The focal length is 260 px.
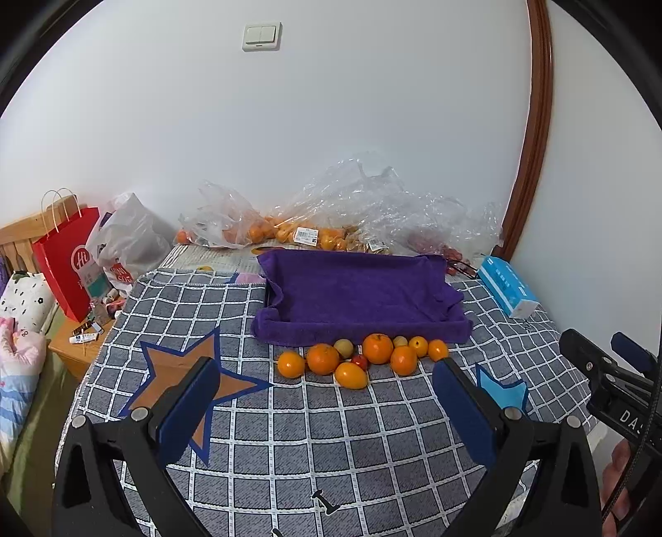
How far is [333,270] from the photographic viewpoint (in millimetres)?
502

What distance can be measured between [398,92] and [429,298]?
19.55 inches

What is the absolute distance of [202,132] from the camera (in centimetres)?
49.0

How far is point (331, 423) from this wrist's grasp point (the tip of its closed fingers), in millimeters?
173

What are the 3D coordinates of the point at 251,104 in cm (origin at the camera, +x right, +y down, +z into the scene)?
(-17.9, -43.2, 46.7)

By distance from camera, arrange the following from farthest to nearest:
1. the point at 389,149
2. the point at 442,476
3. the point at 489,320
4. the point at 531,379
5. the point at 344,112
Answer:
the point at 389,149
the point at 344,112
the point at 489,320
the point at 531,379
the point at 442,476

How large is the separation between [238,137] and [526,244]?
34.85 inches

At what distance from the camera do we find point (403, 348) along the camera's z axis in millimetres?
324

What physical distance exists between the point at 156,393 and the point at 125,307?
200 mm

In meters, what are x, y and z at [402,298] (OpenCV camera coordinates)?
(0.140, 0.020, 0.458)

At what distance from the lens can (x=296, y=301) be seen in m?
0.42

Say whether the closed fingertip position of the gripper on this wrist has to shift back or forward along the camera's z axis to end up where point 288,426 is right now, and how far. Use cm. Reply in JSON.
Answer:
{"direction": "forward", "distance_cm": 11.6}

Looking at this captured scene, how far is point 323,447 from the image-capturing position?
232 millimetres

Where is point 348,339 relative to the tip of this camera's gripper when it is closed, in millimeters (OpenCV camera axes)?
(29, 38, 217)

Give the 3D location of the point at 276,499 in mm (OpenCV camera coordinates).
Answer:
(-50, 206, 179)

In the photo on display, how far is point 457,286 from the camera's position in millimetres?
516

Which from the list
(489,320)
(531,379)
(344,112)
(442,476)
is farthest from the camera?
(344,112)

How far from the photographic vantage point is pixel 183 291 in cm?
40.4

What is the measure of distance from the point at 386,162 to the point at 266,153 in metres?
0.30

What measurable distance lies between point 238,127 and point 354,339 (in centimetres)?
54.5

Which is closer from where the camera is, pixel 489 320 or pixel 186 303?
pixel 186 303

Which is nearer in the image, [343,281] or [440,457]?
[440,457]

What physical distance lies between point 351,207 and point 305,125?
0.762 feet

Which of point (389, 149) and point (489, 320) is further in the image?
point (389, 149)

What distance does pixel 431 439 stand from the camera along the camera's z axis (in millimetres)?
243

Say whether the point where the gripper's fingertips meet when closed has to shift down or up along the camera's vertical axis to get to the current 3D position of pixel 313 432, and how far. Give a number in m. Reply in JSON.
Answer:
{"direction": "down", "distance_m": 0.124}

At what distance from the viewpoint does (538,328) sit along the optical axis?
0.42 meters
